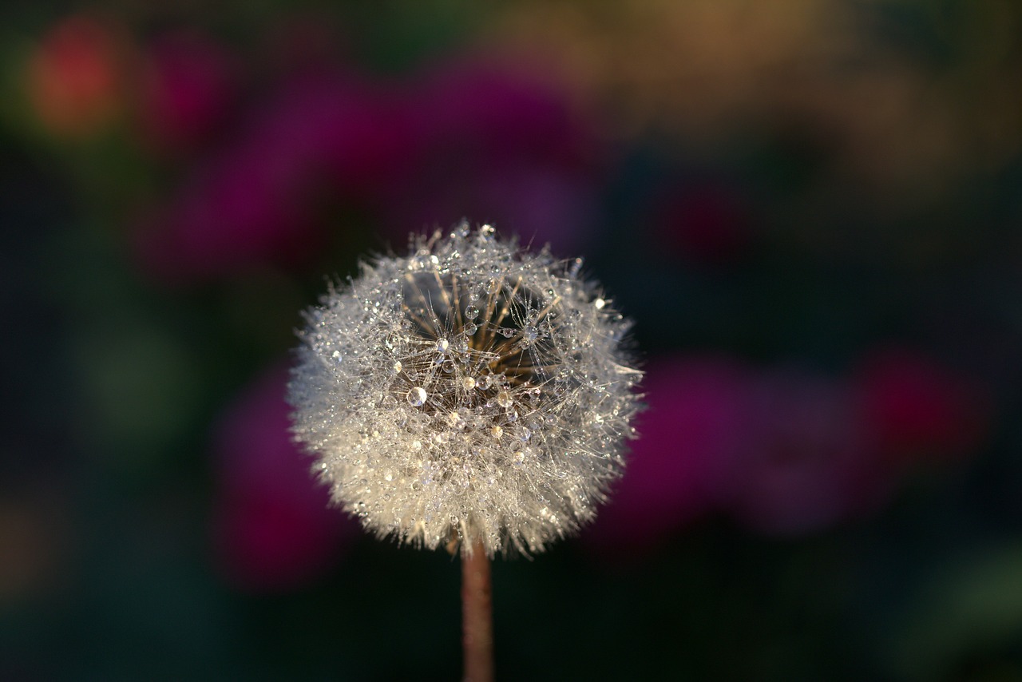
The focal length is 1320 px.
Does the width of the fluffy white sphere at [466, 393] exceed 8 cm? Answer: no
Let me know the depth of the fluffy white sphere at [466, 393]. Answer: The depth is 6.2 in.
